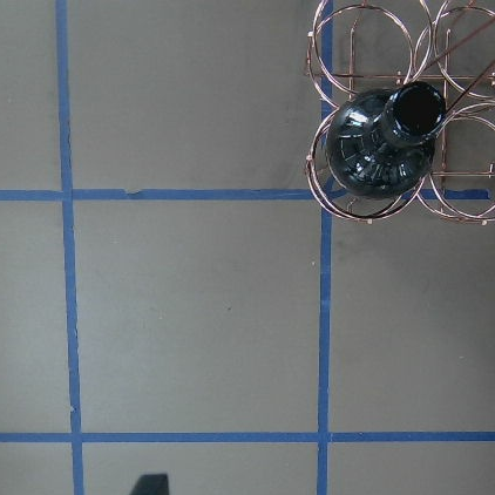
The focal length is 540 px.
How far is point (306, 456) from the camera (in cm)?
54.4
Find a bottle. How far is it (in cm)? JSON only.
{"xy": [384, 131], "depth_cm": 28.8}
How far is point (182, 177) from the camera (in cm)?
51.0
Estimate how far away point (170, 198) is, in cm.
51.2
